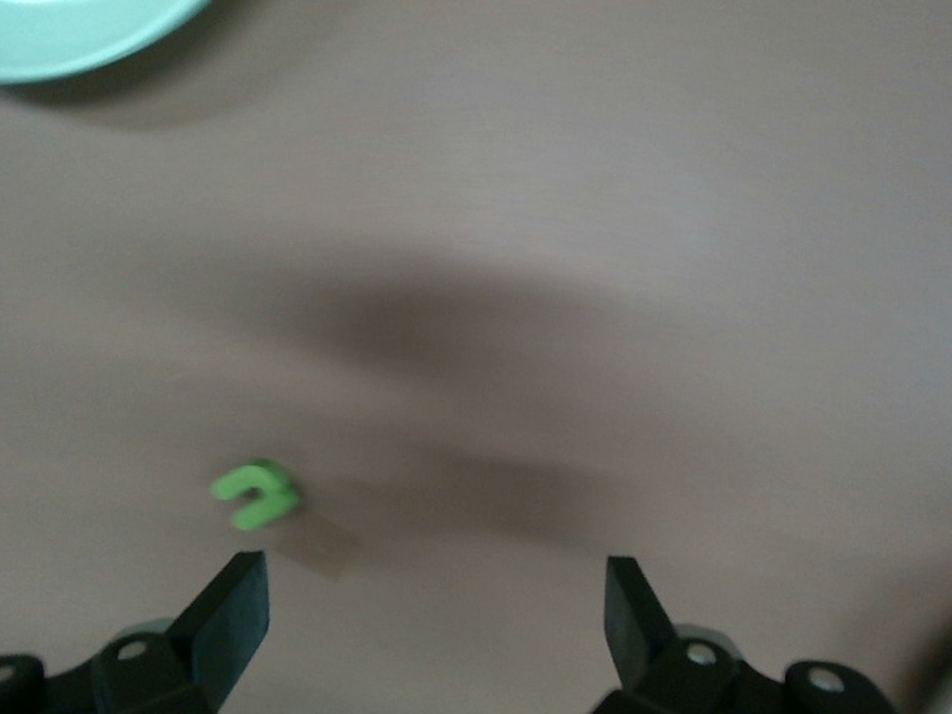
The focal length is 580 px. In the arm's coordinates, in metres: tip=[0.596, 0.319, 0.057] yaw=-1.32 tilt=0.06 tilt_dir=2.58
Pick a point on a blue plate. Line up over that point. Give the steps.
Blue plate: at (51, 37)
Going straight down, the gripper lands at: (458, 486)
Gap right in the image: about -0.131 m
Gap up in the image: about 0.162 m
Image right, in the arm's axes = (cos(yaw), sin(yaw)) = (cos(-1.32), sin(-1.32)) = (0.248, -0.969)
Image up, in the arm's axes = (-sin(yaw), cos(yaw)) = (0.969, 0.248)
Move = gap right * image right + gap up * image up = -0.131 * (0.248, -0.969) + 0.162 * (0.969, 0.248) = (0.124, 0.167) m
Target = tip + move = (0.596, 0.319) + (0.124, 0.167) = (0.720, 0.486) m
Length of the move = sqrt(0.124^2 + 0.167^2) = 0.208 m
Lined up before the move (within 0.02 m)? 0.208 >= 0.02, so no
